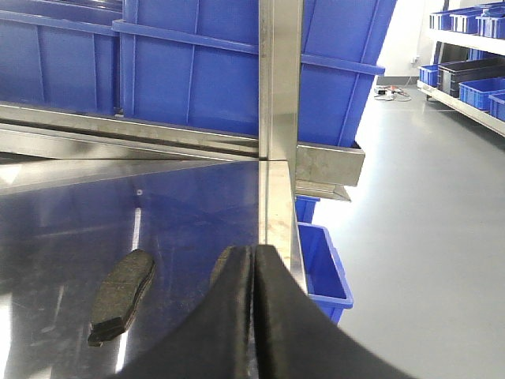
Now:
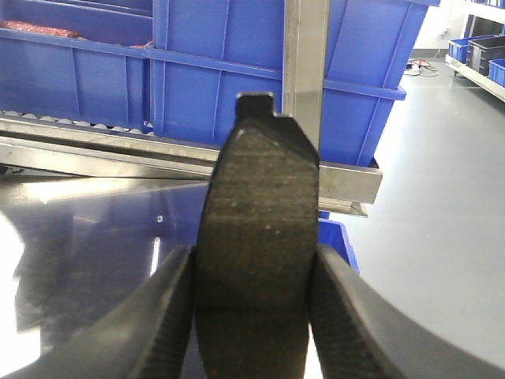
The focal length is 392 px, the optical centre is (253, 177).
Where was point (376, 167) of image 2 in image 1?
[358, 148]
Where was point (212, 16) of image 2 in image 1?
out of view
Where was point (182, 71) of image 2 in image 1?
[154, 46]
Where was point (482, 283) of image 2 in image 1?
[468, 291]
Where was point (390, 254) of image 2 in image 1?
[374, 265]
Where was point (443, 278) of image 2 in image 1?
[429, 287]
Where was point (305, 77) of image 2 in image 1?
[282, 43]
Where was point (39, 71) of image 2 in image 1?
[1, 51]
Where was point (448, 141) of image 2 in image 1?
[425, 158]
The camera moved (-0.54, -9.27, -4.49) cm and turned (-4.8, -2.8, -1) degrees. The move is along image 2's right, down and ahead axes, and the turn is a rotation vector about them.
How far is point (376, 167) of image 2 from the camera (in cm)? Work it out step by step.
In image 1: (358, 148)
Lens distortion: small
Corrected for the turn = (358, 148) rotated by (4.8, 2.8, 1) degrees = (381, 116)
Disparity in y = 116 − 167 = -51 px
Pixels from centre = 116 − 177 = -61 px
Depth = (focal length × move down − pixels from centre × move ahead) ÷ disparity = (392 × (-9.27) − (-61) × (-4.49)) ÷ (-51) = (-3633.84 − 273.89) ÷ (-51) = -3907.73 ÷ (-51) = 76.6 cm
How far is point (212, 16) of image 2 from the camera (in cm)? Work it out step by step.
In image 1: out of view, so can't triangulate
Estimated depth ≈ 66.7 cm
